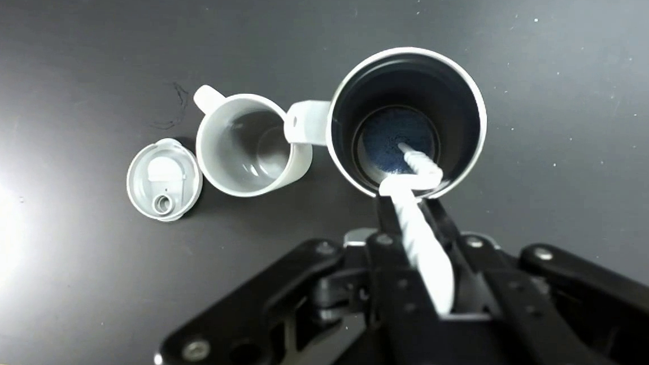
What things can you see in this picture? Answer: Two mugs, a lid, a white twisted object and a black gripper on a dark surface.
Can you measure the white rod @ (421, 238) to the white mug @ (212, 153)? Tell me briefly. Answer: The real-world distance between the white rod @ (421, 238) and the white mug @ (212, 153) is approximately 268 mm.
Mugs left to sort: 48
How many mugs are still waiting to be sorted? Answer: 48 mugs
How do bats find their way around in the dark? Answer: Many bats use echolocation, making high-pitched calls and listening for the echoes.
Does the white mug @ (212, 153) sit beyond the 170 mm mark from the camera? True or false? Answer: True.
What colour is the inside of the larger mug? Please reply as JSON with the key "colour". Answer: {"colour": "black"}
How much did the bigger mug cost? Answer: I can't tell the bigger mug's price from a photo.
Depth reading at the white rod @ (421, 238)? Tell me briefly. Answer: The white rod @ (421, 238) lies at roughly 135 mm from the camera.
